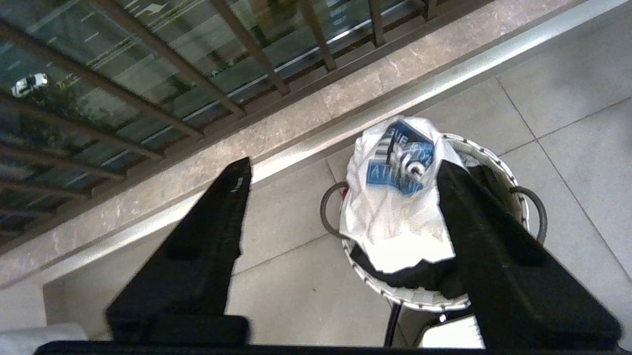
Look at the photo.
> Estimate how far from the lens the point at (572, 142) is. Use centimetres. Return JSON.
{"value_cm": 95.9}
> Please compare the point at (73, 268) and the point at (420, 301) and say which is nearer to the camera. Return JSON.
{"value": "point at (420, 301)"}
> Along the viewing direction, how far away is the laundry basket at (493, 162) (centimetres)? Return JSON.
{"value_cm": 69.7}
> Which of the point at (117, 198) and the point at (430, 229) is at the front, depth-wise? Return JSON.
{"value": "point at (430, 229)"}
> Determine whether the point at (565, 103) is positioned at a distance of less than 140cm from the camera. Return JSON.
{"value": true}
